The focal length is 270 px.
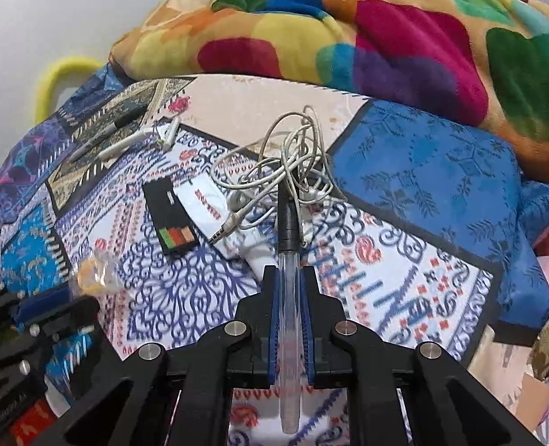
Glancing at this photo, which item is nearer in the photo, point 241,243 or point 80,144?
point 241,243

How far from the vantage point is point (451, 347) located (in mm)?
102

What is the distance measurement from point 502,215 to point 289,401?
0.161 metres

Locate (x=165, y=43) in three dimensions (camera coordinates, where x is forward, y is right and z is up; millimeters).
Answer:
(368, -192, 304)

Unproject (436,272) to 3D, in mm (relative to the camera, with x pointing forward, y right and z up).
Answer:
(124, 85, -27)

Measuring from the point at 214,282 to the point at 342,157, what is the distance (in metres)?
0.116

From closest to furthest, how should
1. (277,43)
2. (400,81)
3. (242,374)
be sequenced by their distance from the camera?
(242,374) → (400,81) → (277,43)

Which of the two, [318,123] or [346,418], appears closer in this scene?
[346,418]

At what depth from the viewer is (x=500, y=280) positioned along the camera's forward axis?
0.361 feet

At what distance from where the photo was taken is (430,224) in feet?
0.456

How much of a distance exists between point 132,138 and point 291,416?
0.263 meters

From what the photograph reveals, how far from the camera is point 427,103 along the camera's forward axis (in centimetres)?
21.4

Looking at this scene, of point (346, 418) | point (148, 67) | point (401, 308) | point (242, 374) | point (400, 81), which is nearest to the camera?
point (242, 374)

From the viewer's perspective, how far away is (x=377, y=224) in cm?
14.8

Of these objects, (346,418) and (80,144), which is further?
(80,144)

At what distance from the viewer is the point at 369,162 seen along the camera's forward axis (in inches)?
6.78

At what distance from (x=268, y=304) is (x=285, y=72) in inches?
11.70

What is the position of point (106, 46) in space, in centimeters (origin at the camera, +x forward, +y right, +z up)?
(89.2, -79.8, 80.4)

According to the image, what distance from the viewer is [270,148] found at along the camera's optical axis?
20.0cm

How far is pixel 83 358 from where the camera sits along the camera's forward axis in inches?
5.51

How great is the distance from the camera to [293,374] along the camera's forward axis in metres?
0.105

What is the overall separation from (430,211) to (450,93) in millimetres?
142

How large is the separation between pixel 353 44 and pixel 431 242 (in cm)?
24.1
